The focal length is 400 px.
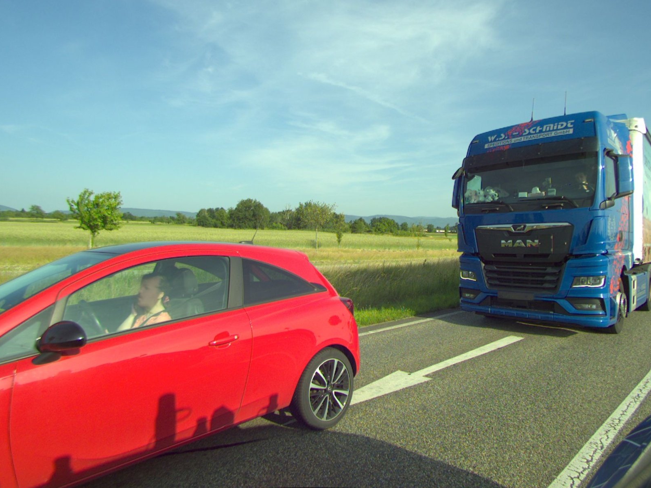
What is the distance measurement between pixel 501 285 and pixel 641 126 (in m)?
4.44

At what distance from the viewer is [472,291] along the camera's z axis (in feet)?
25.5

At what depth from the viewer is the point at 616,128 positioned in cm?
728

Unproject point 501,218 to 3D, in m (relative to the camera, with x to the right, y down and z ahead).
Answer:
(3.12, -0.44, 7.29)

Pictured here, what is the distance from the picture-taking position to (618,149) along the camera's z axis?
704 cm

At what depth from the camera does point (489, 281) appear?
7.45m

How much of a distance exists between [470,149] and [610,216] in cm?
264

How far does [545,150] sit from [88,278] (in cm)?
708

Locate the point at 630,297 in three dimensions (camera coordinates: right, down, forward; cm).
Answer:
(535, 90, 730)

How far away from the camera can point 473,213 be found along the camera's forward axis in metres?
7.70

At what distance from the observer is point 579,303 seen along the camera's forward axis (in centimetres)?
645

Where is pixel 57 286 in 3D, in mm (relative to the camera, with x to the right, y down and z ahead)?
(-1398, 215, 2065)

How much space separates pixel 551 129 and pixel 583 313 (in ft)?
9.76

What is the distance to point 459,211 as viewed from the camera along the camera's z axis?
26.1 ft

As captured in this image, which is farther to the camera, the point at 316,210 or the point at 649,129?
the point at 316,210

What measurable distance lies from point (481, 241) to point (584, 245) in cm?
157

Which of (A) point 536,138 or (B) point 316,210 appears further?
(B) point 316,210

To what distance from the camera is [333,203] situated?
108 ft

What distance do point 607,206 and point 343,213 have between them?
4336 centimetres

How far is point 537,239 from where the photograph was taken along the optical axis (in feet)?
22.4

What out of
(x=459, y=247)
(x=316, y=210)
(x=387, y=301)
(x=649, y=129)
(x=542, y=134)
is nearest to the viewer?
(x=542, y=134)

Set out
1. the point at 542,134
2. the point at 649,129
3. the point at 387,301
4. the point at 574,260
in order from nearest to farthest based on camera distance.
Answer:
the point at 574,260
the point at 542,134
the point at 649,129
the point at 387,301

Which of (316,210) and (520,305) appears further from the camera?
(316,210)
